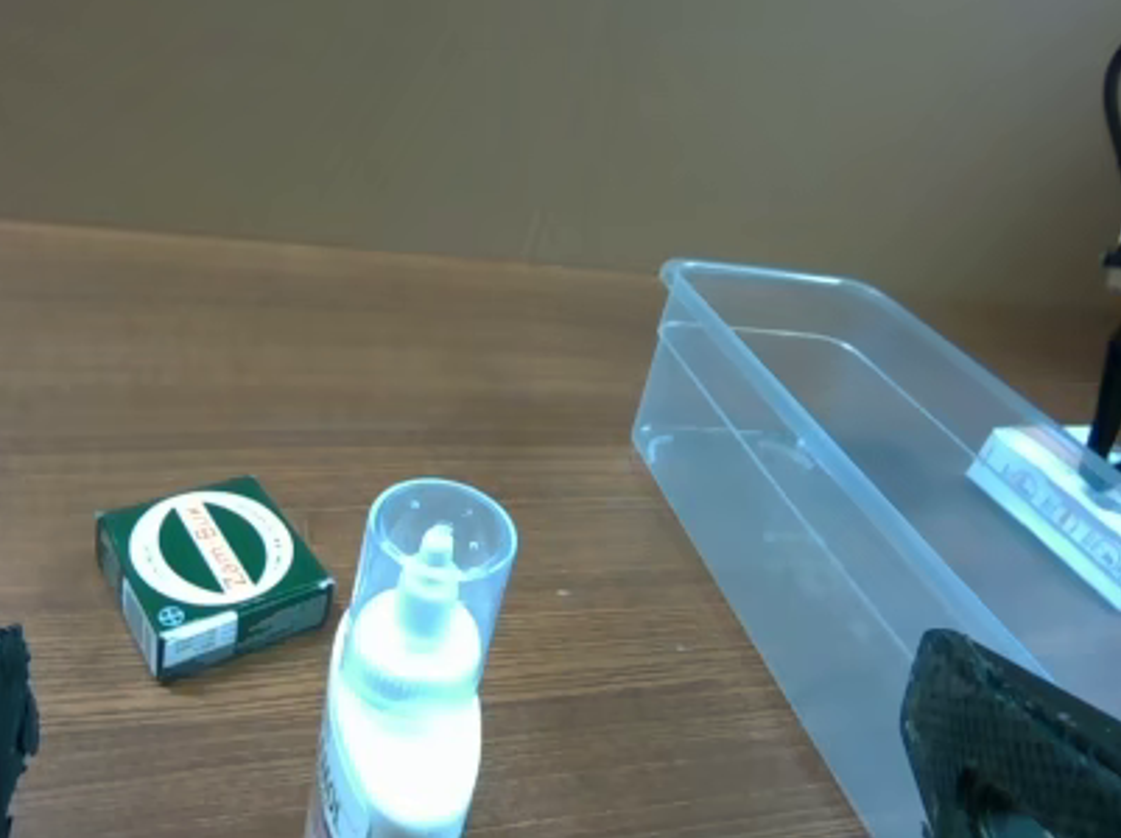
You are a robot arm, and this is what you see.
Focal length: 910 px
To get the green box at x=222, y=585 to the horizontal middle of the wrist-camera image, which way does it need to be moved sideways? right
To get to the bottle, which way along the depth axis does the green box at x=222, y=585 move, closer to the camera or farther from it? closer
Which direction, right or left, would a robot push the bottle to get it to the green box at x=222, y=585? left
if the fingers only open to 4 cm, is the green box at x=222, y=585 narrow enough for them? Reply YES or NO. NO
